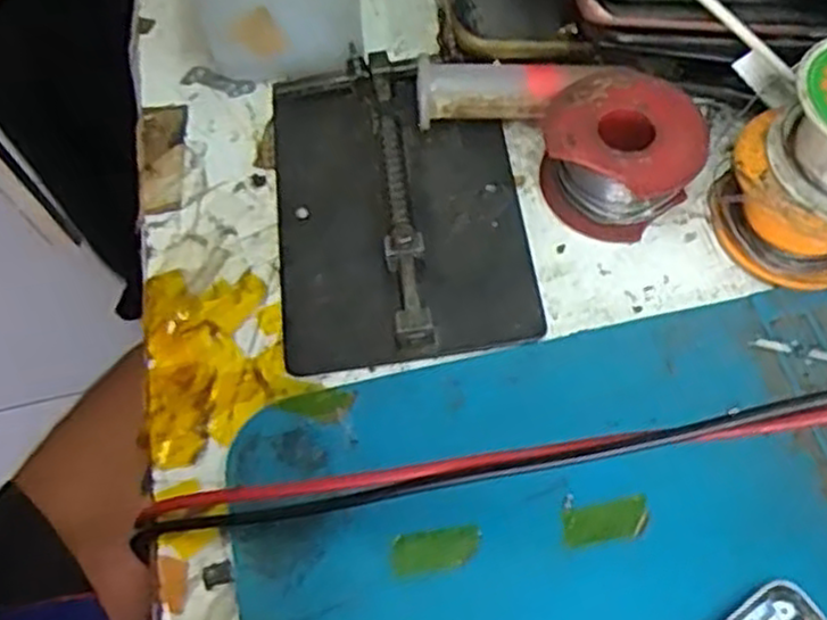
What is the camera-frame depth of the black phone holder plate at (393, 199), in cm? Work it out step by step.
Edge pixels: (383, 56), (383, 368)
True size across the line of sight ≈ 10.3 cm
Size in the image = 368 − 56 = 312 px
Focal length ≈ 830 px
Distance from the camera = focal length × true size ÷ size in the image = 830 × 10.3 ÷ 312 = 27.4 cm
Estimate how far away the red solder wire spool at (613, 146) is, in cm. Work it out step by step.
Edge pixels: (624, 70), (624, 243)
True size across the line of sight ≈ 5.8 cm
Size in the image = 243 − 70 = 173 px
Distance from the camera = focal length × true size ÷ size in the image = 830 × 5.8 ÷ 173 = 27.8 cm
